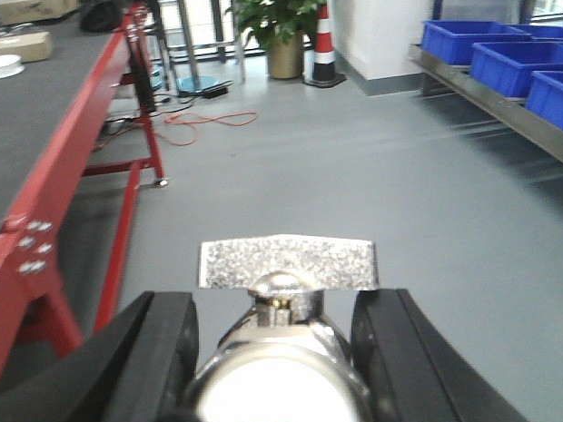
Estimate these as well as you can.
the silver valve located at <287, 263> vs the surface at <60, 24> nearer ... The silver valve located at <287, 263>
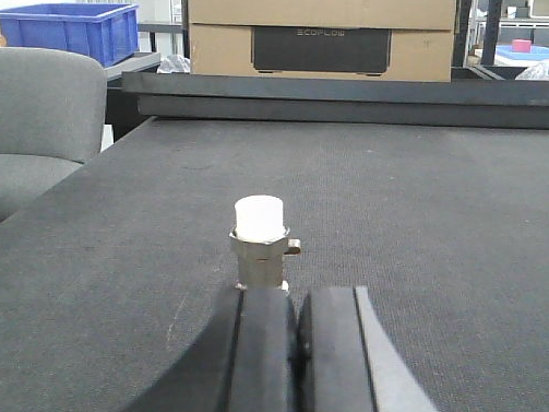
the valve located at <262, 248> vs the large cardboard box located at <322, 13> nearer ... The valve
